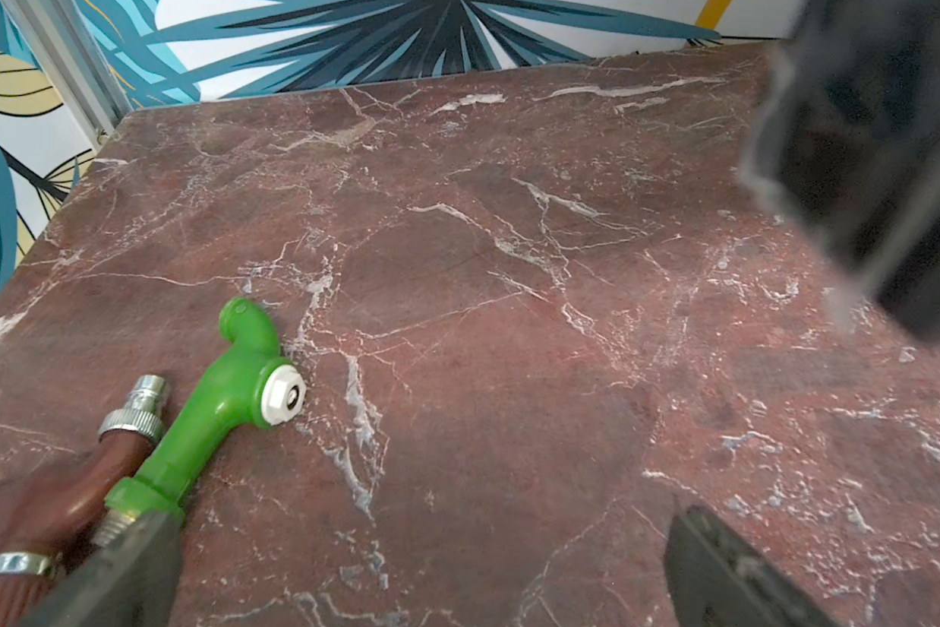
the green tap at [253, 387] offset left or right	0.068 m to the left.
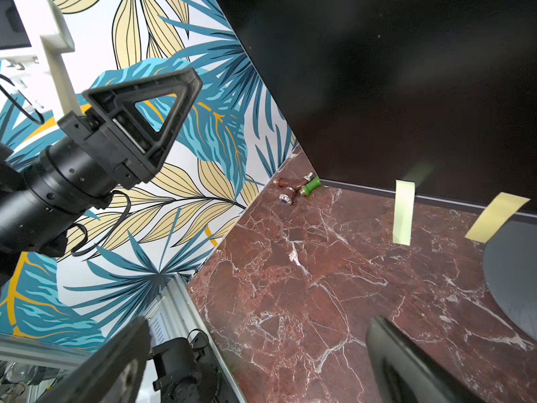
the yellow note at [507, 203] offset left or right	0.238 m to the right.
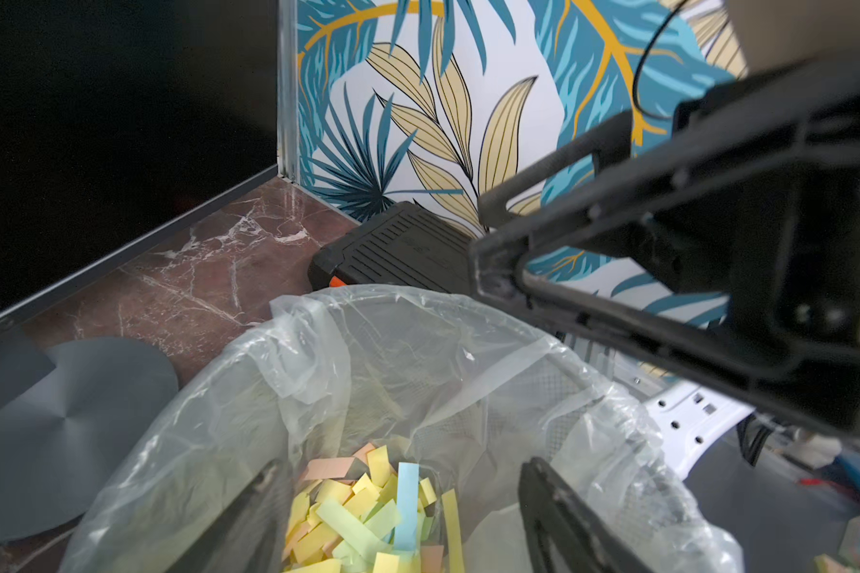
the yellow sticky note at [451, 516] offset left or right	0.041 m to the right.
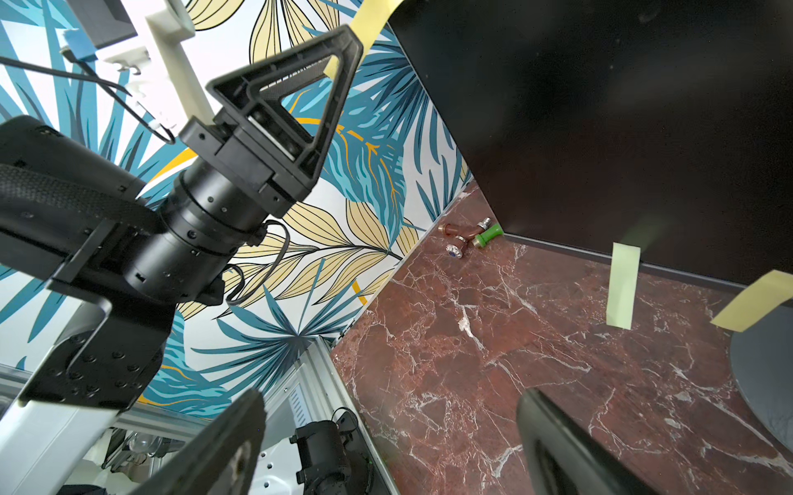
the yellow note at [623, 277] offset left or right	0.213 m to the right.
